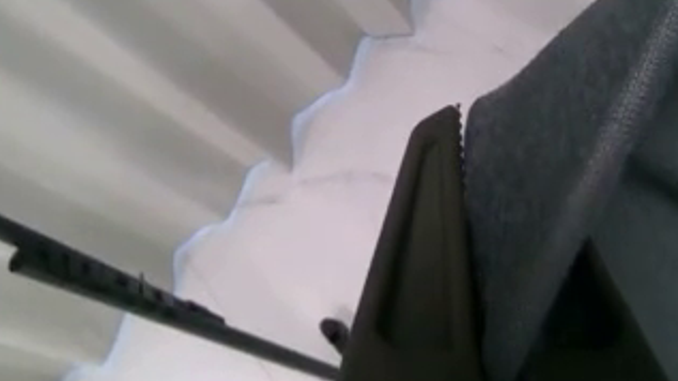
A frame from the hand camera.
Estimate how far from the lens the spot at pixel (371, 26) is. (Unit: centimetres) 158.1 cm.
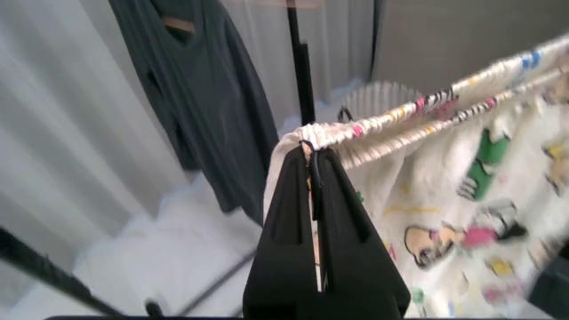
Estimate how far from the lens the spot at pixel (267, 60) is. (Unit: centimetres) 141.6 cm.
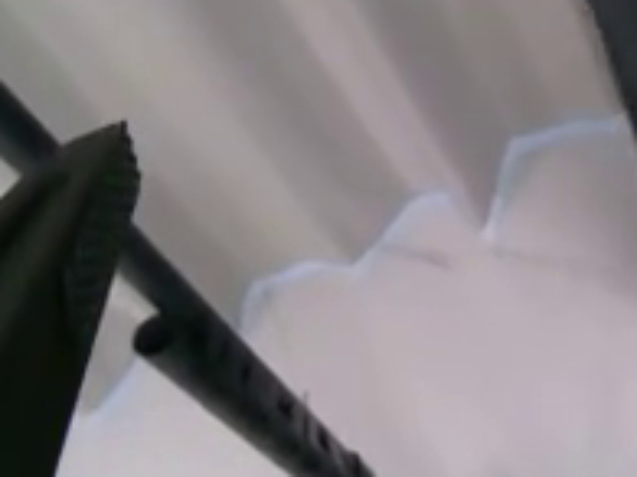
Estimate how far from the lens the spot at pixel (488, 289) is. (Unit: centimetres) 137.0 cm.
